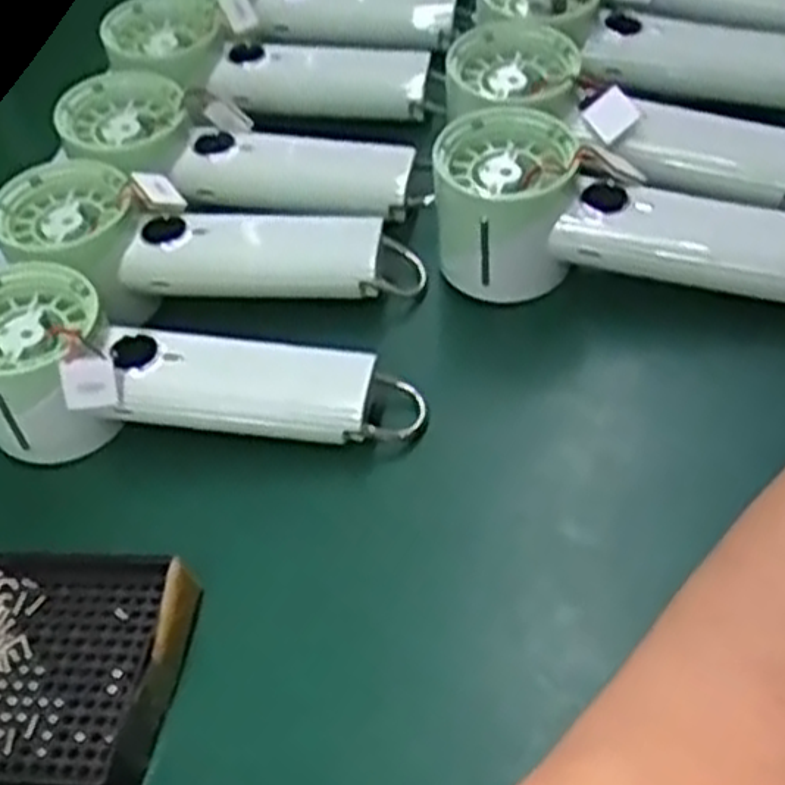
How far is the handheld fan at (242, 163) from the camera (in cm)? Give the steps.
Edge pixels: (60, 96), (428, 204)
Physical span ≈ 19.0 cm
Span in the image = √((428 - 60)² + (204 - 96)²) = 384 px
Focal length ≈ 1020 px
Distance from the camera = focal length · physical span / span in the image = 1020 · 19.0 / 384 = 50.5 cm
